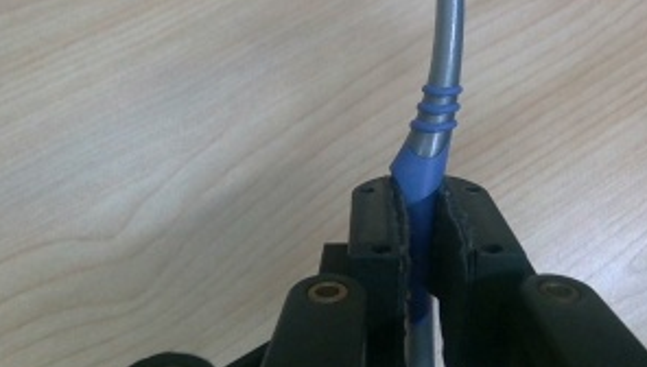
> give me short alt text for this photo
black gripper above a light wood-grain surface
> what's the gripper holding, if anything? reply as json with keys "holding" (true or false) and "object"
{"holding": true, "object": "thin grey and blue rod-like item with raised blue rings"}
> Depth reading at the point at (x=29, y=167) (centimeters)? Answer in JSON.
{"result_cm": 19.6}
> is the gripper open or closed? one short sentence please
it's closed around a slim object.
